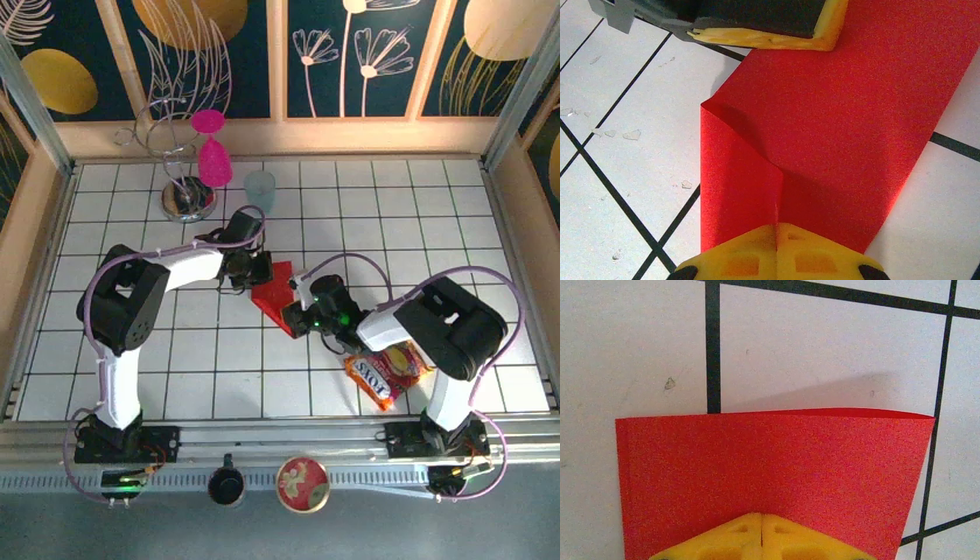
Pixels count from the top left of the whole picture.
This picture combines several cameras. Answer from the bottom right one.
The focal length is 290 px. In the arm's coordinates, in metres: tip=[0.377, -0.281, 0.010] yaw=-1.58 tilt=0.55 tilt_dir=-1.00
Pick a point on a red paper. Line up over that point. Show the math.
Red paper: pixel (770, 465)
Going straight down, the gripper lands at: (756, 527)
Gap right in the image ≈ 0.001 m
Gap up in the image ≈ 0.023 m
Image right, in the arm's axes = (cos(yaw), sin(yaw)) = (cos(-1.58), sin(-1.58)) = (-0.009, -1.000)
Image up, in the arm's axes = (-sin(yaw), cos(yaw)) = (1.000, -0.009)
Move = gap right × image right + gap up × image up = 0.001 × (-0.009, -1.000) + 0.023 × (1.000, -0.009) = (0.023, -0.001) m
Target = tip + move = (0.377, -0.281) + (0.023, -0.001) = (0.400, -0.282) m
Length of the move = √(0.023² + (-0.001)²) = 0.023 m
Lined up to begin with (within 0.02 m)? 0.023 ≥ 0.02, so no
